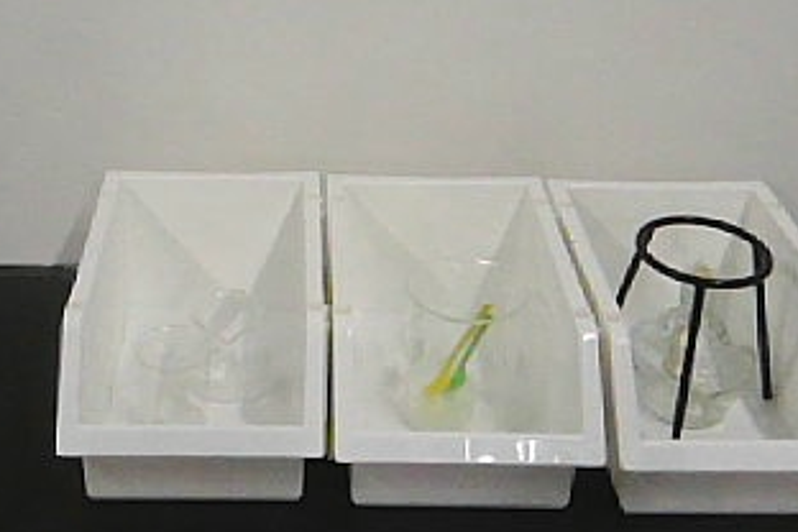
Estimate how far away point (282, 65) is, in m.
0.937
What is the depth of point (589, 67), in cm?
92.5
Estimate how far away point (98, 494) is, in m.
0.759
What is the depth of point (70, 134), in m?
0.957
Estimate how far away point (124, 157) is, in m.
0.965
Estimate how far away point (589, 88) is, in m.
0.929
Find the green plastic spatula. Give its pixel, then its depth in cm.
(456, 372), 82.7 cm
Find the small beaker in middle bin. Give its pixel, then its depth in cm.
(443, 295), 91.1 cm
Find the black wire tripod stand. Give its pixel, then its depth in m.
(650, 228), 0.895 m
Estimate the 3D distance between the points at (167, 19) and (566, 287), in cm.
34.5
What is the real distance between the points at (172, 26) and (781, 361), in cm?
47.8
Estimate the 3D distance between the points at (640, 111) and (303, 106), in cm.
25.3
